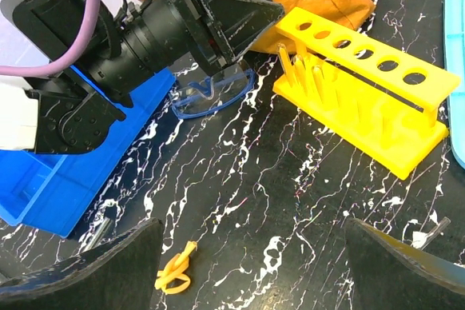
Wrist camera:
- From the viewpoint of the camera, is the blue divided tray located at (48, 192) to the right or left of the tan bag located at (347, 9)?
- left
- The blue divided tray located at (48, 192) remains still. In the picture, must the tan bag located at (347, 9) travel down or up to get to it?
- down
